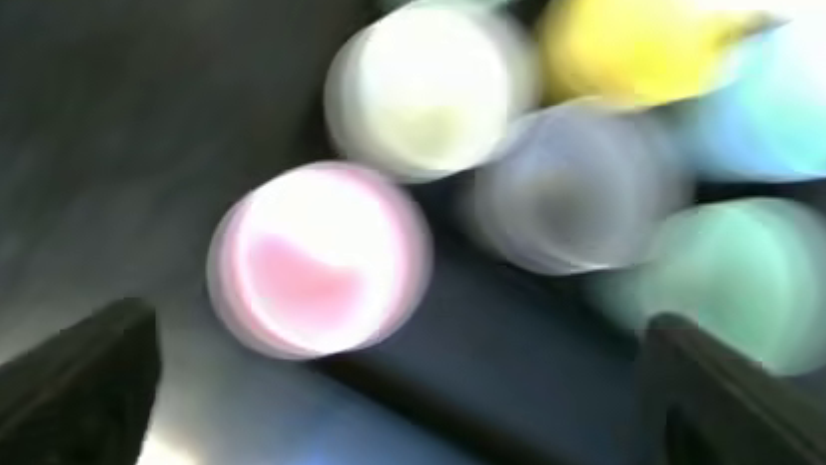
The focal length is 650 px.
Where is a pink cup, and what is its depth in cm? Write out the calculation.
Location: (320, 246)
Edges: (295, 168), (341, 350)
Size in pixels = sqrt((341 - 295)**2 + (350 - 168)**2) = 188 px
Physical size ~ 7.4 cm
Distance = focal length * physical size / size in pixels = 650 * 7.4 / 188 = 25.6 cm
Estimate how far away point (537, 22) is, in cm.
33.7
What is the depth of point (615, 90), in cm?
29.3
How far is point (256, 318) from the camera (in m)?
0.254
